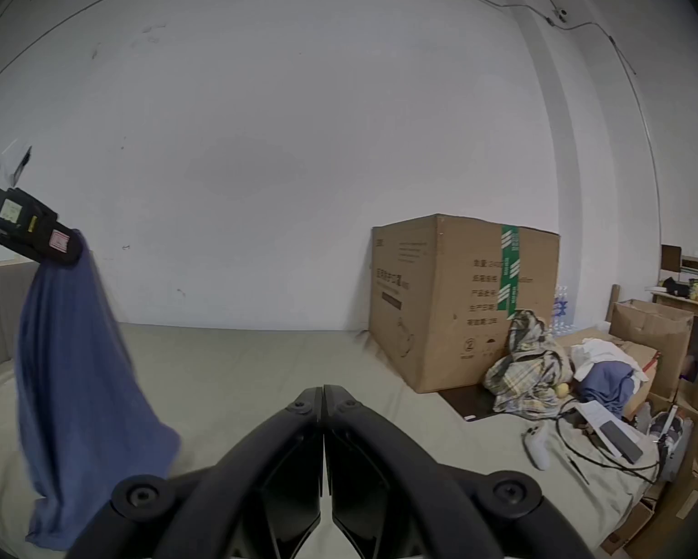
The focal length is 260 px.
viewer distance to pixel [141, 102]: 880 millimetres.
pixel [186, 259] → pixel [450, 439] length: 1246 millimetres.
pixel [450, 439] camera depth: 479 millimetres.
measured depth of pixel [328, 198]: 1164 millimetres.
